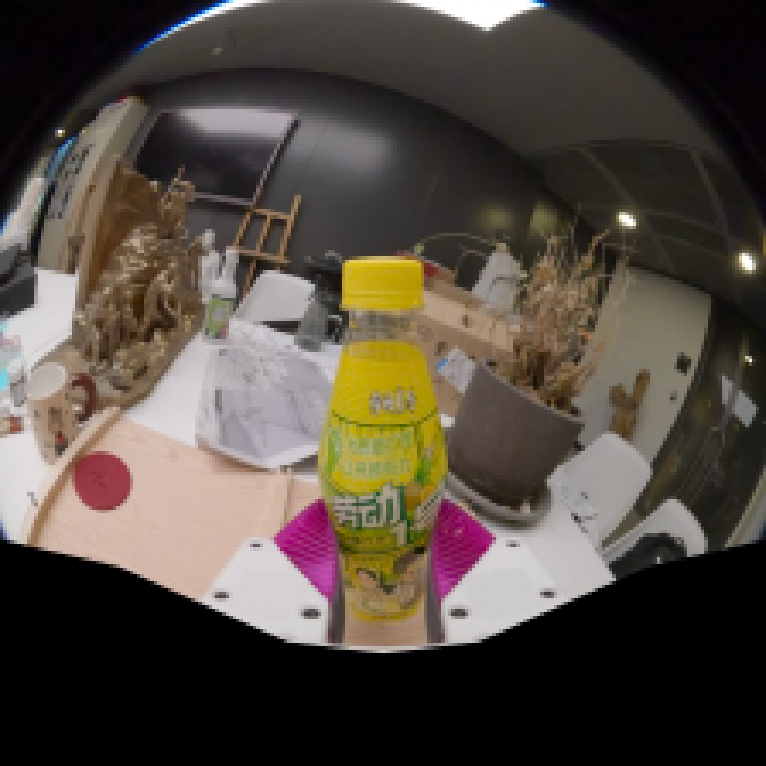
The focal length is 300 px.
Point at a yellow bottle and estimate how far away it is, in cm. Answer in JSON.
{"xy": [381, 453], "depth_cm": 10.4}
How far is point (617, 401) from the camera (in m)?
2.65
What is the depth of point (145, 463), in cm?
26.6
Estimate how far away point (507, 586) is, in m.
0.07
